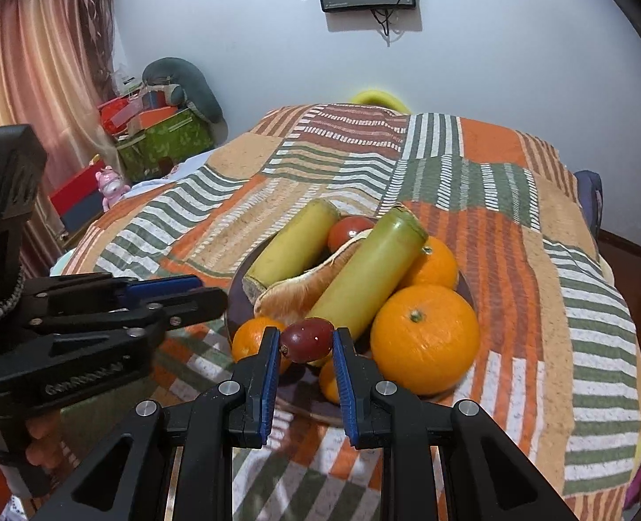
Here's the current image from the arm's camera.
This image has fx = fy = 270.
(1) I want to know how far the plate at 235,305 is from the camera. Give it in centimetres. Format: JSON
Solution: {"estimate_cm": 19.8}
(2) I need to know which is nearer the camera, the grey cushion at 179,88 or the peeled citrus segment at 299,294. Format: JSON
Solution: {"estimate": "peeled citrus segment"}
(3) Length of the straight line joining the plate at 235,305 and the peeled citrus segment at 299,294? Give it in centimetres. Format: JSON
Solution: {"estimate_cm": 5.7}
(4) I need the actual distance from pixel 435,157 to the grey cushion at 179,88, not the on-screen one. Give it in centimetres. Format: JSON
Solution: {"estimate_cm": 146.2}
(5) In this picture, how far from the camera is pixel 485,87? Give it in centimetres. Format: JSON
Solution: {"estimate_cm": 83.7}
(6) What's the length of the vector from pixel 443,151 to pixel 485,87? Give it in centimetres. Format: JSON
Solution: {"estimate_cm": 90.6}
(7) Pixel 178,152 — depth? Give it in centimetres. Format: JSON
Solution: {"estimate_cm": 127.2}
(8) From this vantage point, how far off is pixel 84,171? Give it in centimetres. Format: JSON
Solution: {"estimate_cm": 69.3}
